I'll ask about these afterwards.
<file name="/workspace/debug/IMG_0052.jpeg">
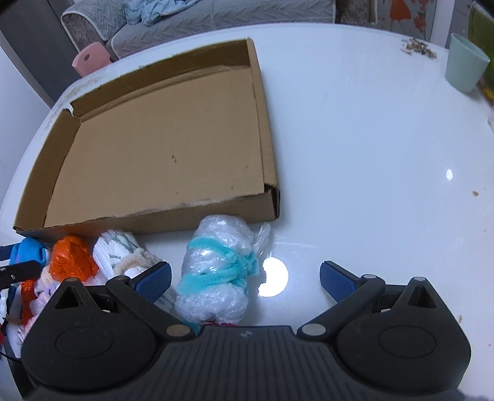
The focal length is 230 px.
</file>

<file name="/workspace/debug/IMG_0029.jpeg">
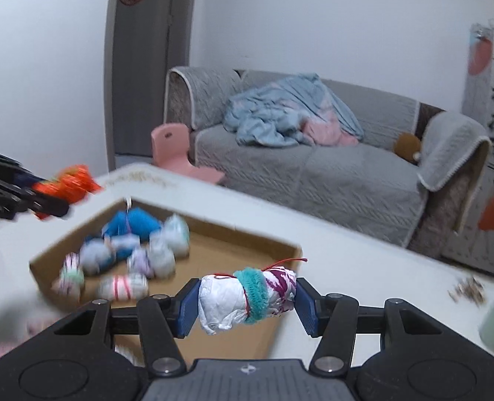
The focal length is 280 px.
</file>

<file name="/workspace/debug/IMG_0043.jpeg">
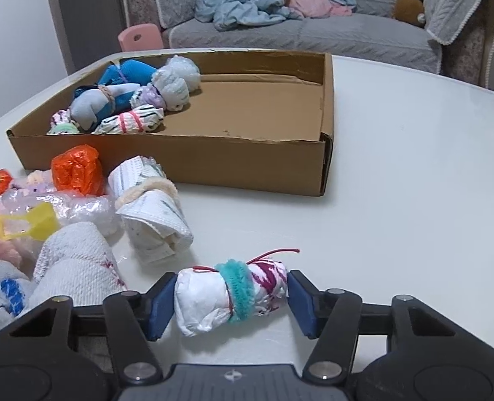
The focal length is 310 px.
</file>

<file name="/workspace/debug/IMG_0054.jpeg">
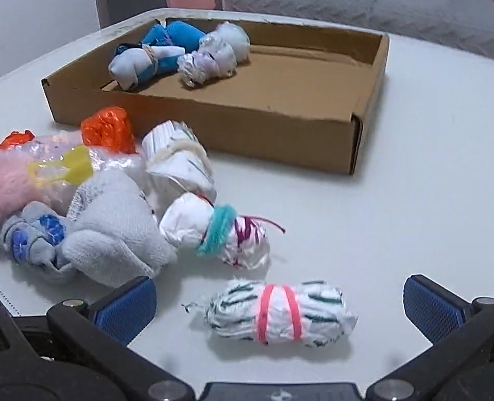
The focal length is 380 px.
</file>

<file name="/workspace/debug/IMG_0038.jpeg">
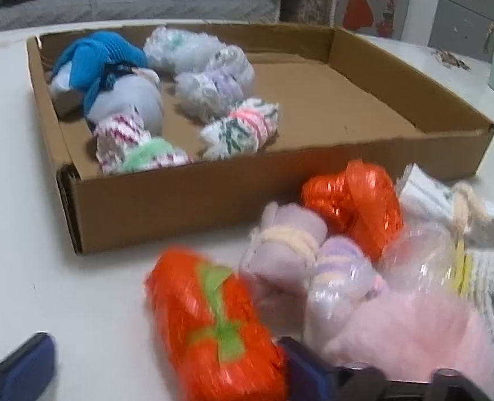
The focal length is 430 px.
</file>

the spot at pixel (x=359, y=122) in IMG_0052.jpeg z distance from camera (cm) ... 20.6
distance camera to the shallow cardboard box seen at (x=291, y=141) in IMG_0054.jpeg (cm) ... 27.5
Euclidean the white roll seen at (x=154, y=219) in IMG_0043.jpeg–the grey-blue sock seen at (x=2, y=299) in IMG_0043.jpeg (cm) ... 10.1
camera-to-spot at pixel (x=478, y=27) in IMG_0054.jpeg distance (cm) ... 96.3
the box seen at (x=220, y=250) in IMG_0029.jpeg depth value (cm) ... 42.9
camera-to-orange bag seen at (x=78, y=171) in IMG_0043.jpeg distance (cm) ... 20.7
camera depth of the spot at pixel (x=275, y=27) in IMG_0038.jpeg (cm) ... 43.3
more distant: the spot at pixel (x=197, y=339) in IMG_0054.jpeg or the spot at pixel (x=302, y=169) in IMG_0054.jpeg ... spot at pixel (x=302, y=169) in IMG_0054.jpeg
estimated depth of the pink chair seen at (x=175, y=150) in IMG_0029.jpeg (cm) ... 135.5
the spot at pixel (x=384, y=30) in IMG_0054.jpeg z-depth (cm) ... 113.4
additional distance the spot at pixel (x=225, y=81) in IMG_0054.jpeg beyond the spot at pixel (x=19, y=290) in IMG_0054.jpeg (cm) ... 19.5
